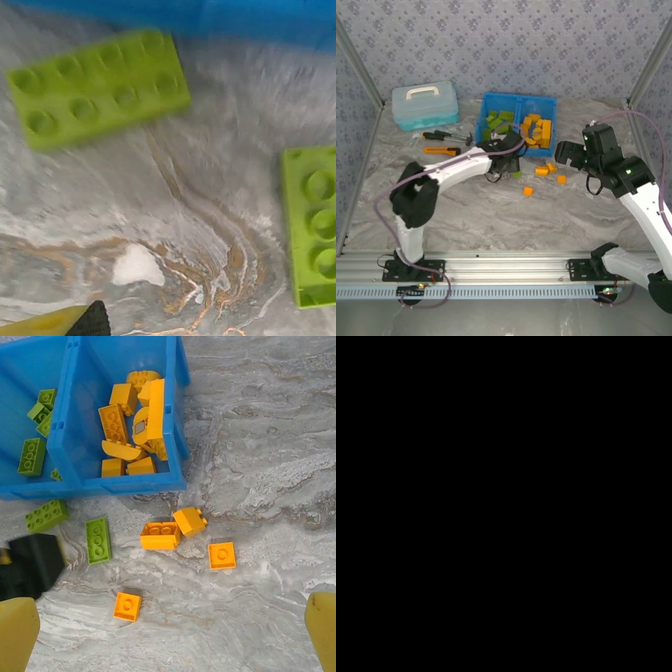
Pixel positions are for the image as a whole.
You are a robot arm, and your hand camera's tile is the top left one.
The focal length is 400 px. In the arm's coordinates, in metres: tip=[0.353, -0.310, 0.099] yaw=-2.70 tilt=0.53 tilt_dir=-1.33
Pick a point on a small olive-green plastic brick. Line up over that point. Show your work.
Small olive-green plastic brick: at (326, 223)
Going straight down, the gripper lands at: (207, 275)
Gap right in the picture ~ 0.048 m
Gap up in the picture ~ 0.022 m
Picture right, in the arm's axes = (cos(yaw), sin(yaw)) = (cos(-2.70), sin(-2.70)) = (-0.904, -0.427)
Picture up, in the arm's axes = (-sin(yaw), cos(yaw)) = (0.427, -0.904)
Move = gap right * picture right + gap up * picture up = 0.048 * (-0.904, -0.427) + 0.022 * (0.427, -0.904) = (-0.034, -0.040) m
Goal = tip + move = (0.353, -0.310) + (-0.034, -0.040) = (0.319, -0.350) m
Length of the move = sqrt((-0.034)**2 + (-0.040)**2) = 0.052 m
Lined up before the move (within 0.02 m)? 0.052 >= 0.02, so no
